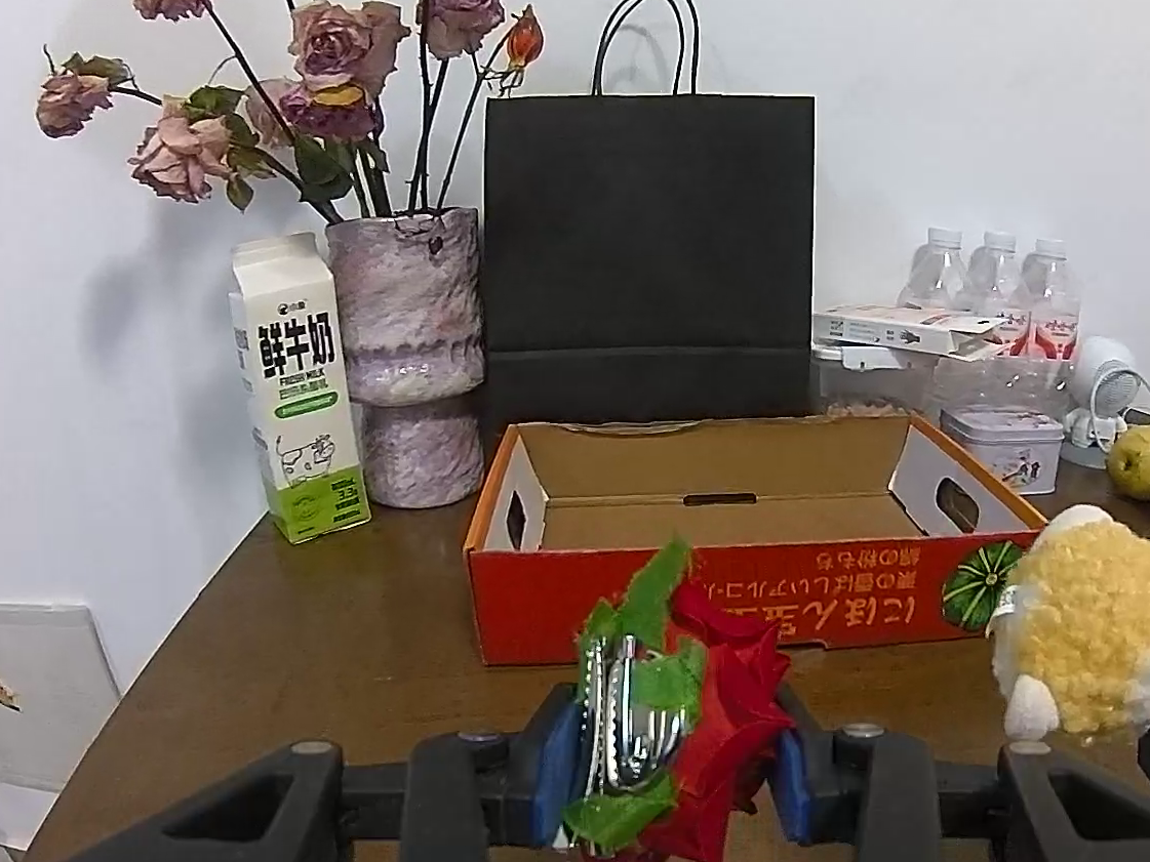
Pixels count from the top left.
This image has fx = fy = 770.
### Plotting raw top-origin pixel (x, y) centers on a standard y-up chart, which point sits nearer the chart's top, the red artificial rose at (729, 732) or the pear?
the red artificial rose

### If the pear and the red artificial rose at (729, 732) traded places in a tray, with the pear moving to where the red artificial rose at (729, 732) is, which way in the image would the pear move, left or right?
left

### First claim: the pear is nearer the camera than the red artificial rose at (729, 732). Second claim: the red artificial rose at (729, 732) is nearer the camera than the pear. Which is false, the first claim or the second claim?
the first claim

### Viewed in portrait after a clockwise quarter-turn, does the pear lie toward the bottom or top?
bottom

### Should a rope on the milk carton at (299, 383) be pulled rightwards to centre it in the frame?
yes

